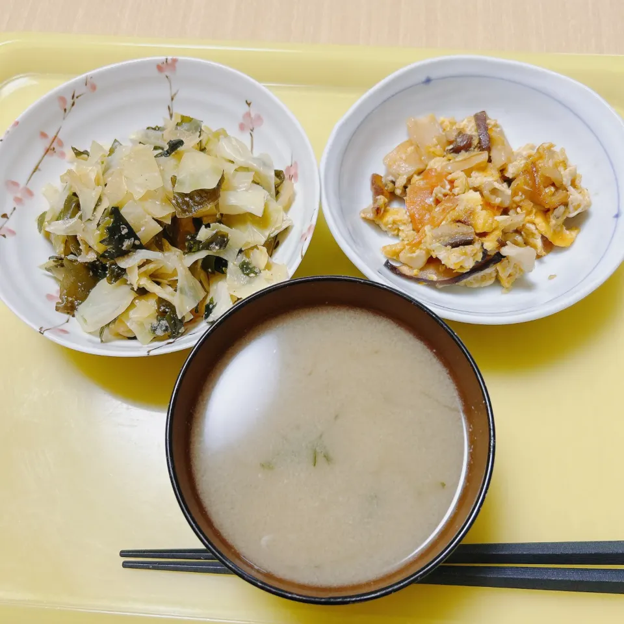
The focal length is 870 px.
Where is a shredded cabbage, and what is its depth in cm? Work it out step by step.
Location: (166, 229)
Edges: (43, 268), (292, 186)
Size in the image = sqrt((292 - 43)^2 + (268 - 186)^2) = 262 px
Physical size: about 10.3 cm
Distance from the camera = focal length * physical size / size in the image = 870 * 10.3 / 262 = 34.2 cm
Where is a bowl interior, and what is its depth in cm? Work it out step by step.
Location: (315, 298)
Edges: (177, 381), (492, 462)
Size in the image = sqrt((492 - 177)^2 + (462 - 381)^2) = 325 px
Physical size: about 11.4 cm
Distance from the camera = focal length * physical size / size in the image = 870 * 11.4 / 325 = 30.5 cm
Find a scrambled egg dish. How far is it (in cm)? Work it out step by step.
Location: (472, 203)
Edges: (363, 210), (589, 203)
Size in the image = sqrt((589 - 363)^2 + (210 - 203)^2) = 226 px
Physical size: about 9.3 cm
Distance from the camera = focal length * physical size / size in the image = 870 * 9.3 / 226 = 35.8 cm
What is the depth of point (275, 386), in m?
0.32
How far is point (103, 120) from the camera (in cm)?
37.6
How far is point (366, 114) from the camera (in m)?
0.37
